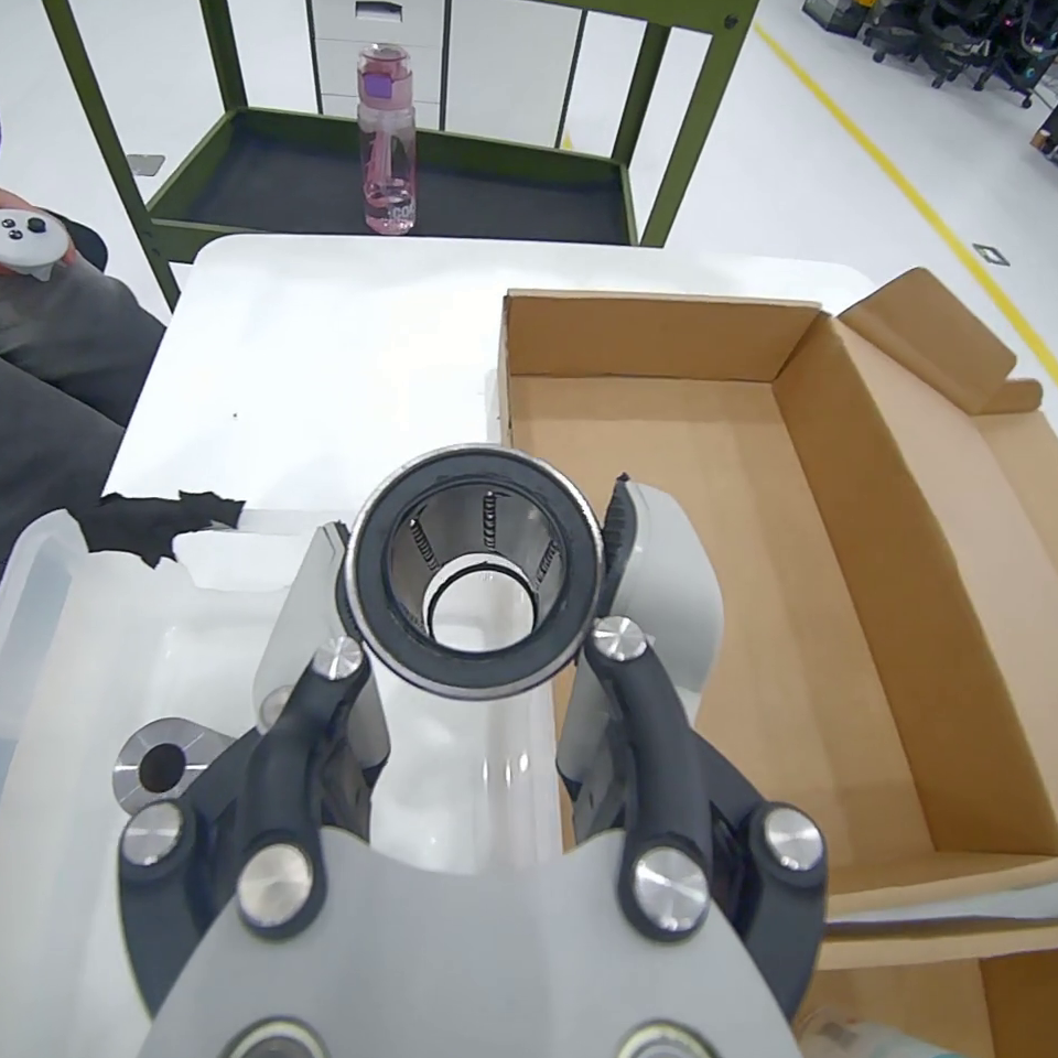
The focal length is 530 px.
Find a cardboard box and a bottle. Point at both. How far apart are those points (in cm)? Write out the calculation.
Cardboard box: at (948, 665), depth ~ 24.3 cm
Bottle: at (385, 66), depth ~ 60.5 cm
Difference across the image ~ 71.2 cm
Depth difference = 60.5 - 24.3 = 36.2 cm
Total distance = sqrt(difference across the image**2 + depth difference**2) = sqrt(71.2**2 + 36.2**2) = 79.9 cm
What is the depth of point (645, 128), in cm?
201.2
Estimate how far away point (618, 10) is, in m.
0.43
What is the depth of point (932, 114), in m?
2.49
